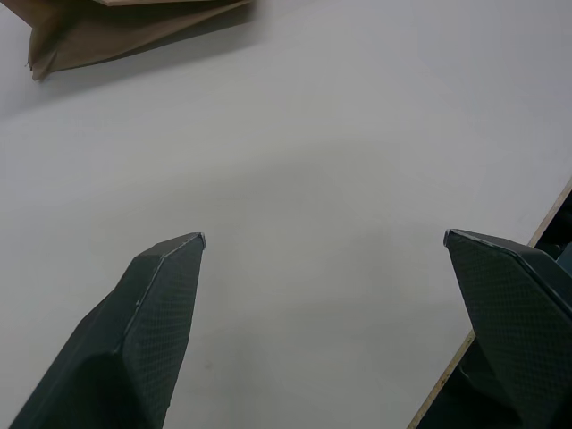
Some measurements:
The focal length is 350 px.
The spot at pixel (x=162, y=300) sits 69 mm from the camera.
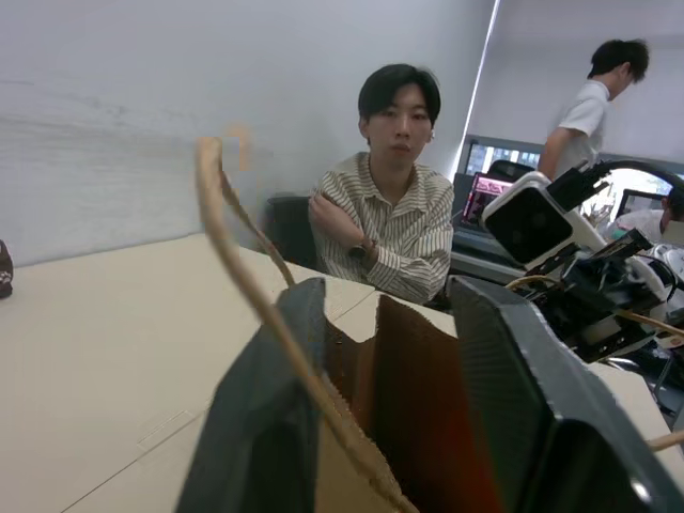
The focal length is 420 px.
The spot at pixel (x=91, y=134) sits 727 mm from the camera.
